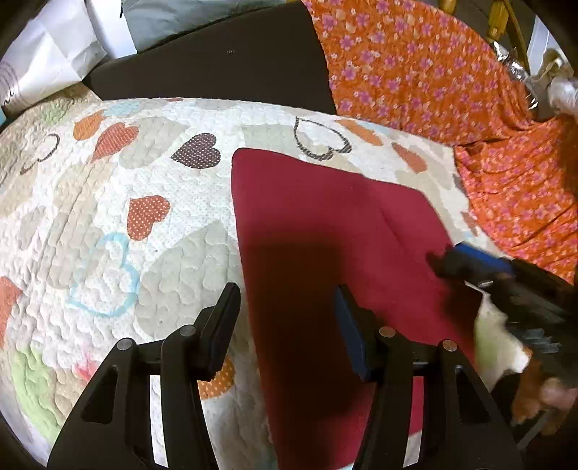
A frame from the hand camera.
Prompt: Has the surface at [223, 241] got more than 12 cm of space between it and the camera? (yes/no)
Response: Yes

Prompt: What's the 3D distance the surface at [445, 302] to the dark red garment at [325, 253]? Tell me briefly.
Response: Somewhere around 11.3 cm.

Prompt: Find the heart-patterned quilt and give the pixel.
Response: [126, 217]

